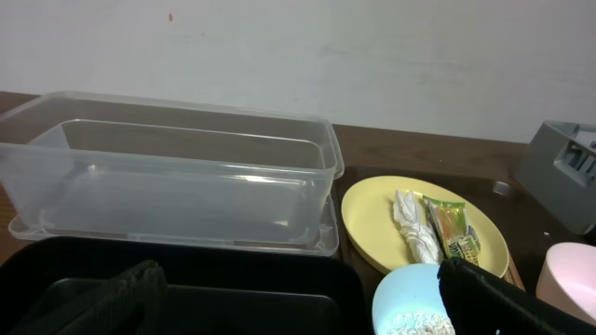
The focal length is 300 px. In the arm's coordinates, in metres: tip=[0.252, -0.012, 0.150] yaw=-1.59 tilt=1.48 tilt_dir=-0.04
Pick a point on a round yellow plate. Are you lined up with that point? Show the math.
Round yellow plate: pixel (367, 205)
Where the gripper would land if lowered straight down: below the image
Gap right in the image ≈ 0.108 m
Gap up in the image ≈ 0.241 m
Image right, in the arm's axes = (cos(yaw), sin(yaw)) = (cos(-1.59), sin(-1.59)) = (-0.019, -1.000)
Image up, in the arm's axes = (-sin(yaw), cos(yaw)) = (1.000, -0.019)
Move = gap right · image right + gap up · image up = 0.108 · (-0.019, -1.000) + 0.241 · (1.000, -0.019) = (0.239, -0.113) m
Target = tip + move = (0.252, -0.012) + (0.239, -0.113) = (0.491, -0.125) m
Length of the move = √(0.239² + (-0.113)²) = 0.264 m
Lined up (within 0.02 m)? 0.264 ≥ 0.02, so no
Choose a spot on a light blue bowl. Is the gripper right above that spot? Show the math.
Light blue bowl: pixel (406, 293)
Where the gripper would land if lowered straight down: below the image
Gap right in the image ≈ 0.112 m
Gap up in the image ≈ 0.101 m
Image right, in the arm's axes = (cos(yaw), sin(yaw)) = (cos(-1.59), sin(-1.59)) = (-0.019, -1.000)
Image up, in the arm's axes = (-sin(yaw), cos(yaw)) = (1.000, -0.019)
Move = gap right · image right + gap up · image up = 0.112 · (-0.019, -1.000) + 0.101 · (1.000, -0.019) = (0.099, -0.114) m
Target = tip + move = (0.252, -0.012) + (0.099, -0.114) = (0.351, -0.126) m
Length of the move = √(0.099² + (-0.114)²) = 0.151 m
Lined up (within 0.02 m)? 0.151 ≥ 0.02, so no
